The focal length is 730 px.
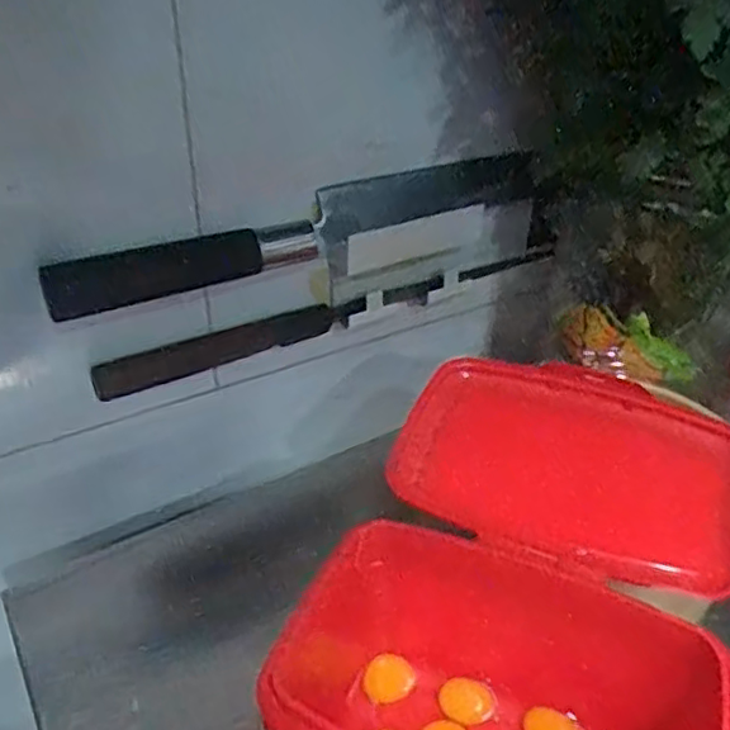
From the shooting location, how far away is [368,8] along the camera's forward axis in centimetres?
33.5

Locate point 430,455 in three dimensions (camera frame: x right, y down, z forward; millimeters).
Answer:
(32, 45, 363)

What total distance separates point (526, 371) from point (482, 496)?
80 mm

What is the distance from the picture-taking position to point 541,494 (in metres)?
0.35

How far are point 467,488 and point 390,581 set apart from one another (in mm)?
60

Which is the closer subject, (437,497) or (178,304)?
(437,497)

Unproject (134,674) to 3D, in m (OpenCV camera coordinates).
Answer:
(-0.152, 0.205, 0.484)

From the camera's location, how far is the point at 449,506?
0.35m

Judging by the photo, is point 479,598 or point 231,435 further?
point 231,435

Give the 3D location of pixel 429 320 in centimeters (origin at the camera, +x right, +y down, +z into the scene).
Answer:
(4.3, -3.1, 49.7)

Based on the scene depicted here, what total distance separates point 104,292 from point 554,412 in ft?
0.78

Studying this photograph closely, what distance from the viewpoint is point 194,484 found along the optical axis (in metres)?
0.49

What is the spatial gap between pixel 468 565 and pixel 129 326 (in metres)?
0.21

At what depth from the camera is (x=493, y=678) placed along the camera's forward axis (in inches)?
13.44

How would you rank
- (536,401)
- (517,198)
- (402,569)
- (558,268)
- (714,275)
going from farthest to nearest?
(558,268) → (517,198) → (714,275) → (536,401) → (402,569)

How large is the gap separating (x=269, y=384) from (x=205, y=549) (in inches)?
4.93

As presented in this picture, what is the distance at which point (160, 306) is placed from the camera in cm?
38.8

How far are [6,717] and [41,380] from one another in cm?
25.7

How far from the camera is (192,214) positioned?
0.41 metres

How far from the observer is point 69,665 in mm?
460

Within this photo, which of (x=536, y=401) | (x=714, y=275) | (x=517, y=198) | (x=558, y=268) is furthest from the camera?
(x=558, y=268)

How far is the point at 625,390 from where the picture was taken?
0.38 m

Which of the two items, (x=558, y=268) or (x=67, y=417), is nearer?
(x=67, y=417)
